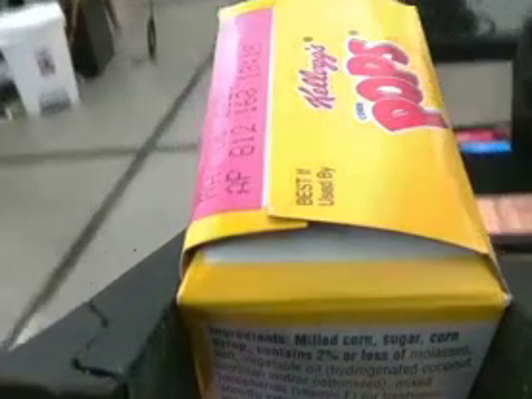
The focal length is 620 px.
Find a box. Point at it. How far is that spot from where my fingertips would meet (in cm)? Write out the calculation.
Where the fingertips would meet: pixel (322, 251), depth ≈ 11.0 cm
Box: pixel (342, 292), depth ≈ 7.3 cm
Ahead = object depth - fingertip depth = 7.3 - 11.0 = -3.7 cm
Right of the fingertips ≈ -0.1 cm
Down from the fingertips ≈ -0.1 cm
Distance = √(ahead² + right² + down²) = √((-3.7)² + (-0.1)² + (-0.1)²) = 3.7 cm
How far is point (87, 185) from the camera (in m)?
2.985
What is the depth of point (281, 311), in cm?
7.4
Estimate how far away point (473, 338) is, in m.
0.077
